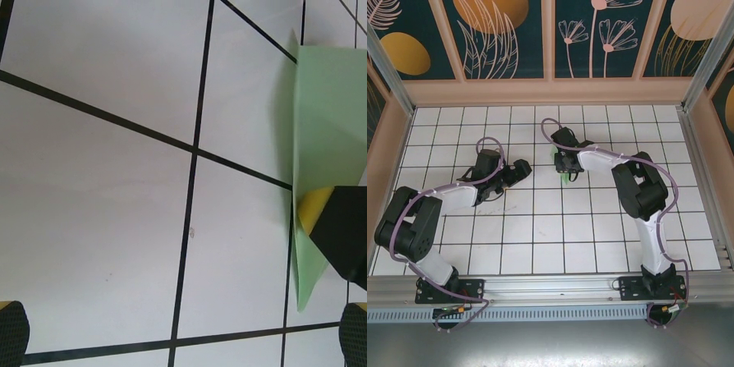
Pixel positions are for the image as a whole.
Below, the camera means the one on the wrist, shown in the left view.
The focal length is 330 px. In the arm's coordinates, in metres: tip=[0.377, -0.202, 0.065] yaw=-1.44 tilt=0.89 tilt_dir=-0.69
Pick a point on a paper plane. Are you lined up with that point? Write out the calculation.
Paper plane: at (337, 108)
Spot straight below the gripper: (93, 290)
Error right in the image ≈ 0.197 m
Error up in the image ≈ 0.123 m
Image right, in the arm's axes = (cos(yaw), sin(yaw)) = (cos(-1.44), sin(-1.44)) = (0.130, -0.991)
Image up, in the arm's axes = (-sin(yaw), cos(yaw)) = (0.991, 0.130)
Move = error right × image right + error up × image up = 0.197 × (0.130, -0.991) + 0.123 × (0.991, 0.130) = (0.148, -0.179) m
Target = tip + move = (0.377, -0.202) + (0.148, -0.179) = (0.525, -0.381) m
Length of the move = √(0.148² + (-0.179)²) = 0.232 m
Lined up (within 0.02 m)? 0.232 ≥ 0.02, so no
